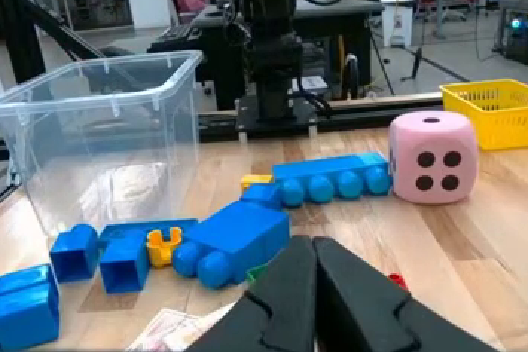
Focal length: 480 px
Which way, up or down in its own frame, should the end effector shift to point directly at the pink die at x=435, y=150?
down
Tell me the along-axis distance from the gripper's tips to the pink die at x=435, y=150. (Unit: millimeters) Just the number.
358
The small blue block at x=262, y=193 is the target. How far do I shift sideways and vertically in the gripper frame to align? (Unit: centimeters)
left 1.7 and down 13.7
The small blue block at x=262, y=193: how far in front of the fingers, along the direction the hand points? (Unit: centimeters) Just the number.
35.7
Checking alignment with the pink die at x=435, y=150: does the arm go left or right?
right
